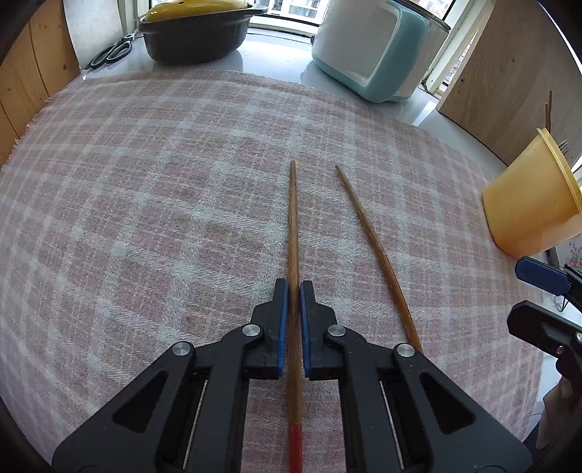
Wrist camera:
Q: Is the spot at pixel (x=438, y=224) or is the spot at pixel (x=139, y=195) the farther one from the camera?
A) the spot at pixel (x=438, y=224)
B) the spot at pixel (x=139, y=195)
A: A) the spot at pixel (x=438, y=224)
Q: Out of the spot at pixel (x=261, y=157) and the spot at pixel (x=462, y=177), which one is the farther away?
A) the spot at pixel (x=261, y=157)
B) the spot at pixel (x=462, y=177)
A: B) the spot at pixel (x=462, y=177)
Q: Compared with the spot at pixel (x=146, y=122), is the spot at pixel (x=228, y=294) closer to the camera?
A) No
B) Yes
A: B) Yes
Q: From this vantage point, how far off is the spot at pixel (x=438, y=365)?
A) 65 mm
B) 122 mm
C) 229 mm
A: B) 122 mm
